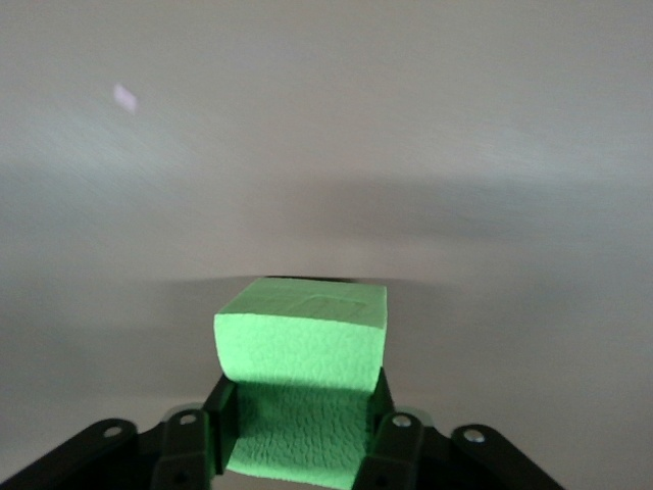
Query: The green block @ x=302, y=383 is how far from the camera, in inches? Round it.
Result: 5 inches
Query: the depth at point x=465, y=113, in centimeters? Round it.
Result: 19 centimeters
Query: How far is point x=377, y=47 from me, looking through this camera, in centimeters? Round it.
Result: 19 centimeters
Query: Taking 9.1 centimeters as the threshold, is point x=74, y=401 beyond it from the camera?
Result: Yes
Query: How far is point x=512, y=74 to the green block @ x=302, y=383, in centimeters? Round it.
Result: 18 centimeters
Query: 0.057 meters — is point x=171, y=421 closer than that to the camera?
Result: No
